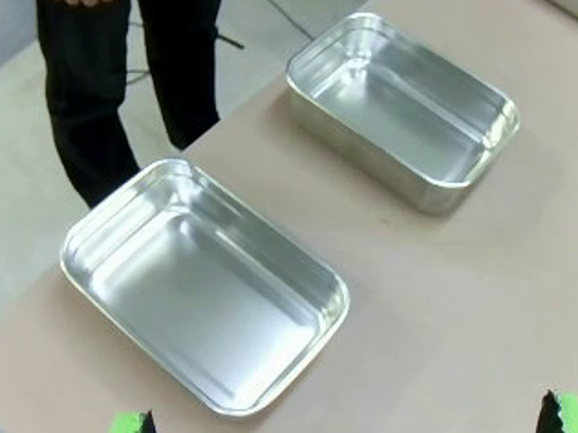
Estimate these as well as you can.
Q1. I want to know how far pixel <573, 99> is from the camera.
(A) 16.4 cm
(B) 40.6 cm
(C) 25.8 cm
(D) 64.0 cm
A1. D

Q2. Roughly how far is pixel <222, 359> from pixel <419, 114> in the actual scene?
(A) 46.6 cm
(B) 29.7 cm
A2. B

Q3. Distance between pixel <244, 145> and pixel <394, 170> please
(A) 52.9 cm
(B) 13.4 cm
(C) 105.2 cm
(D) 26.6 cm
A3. B

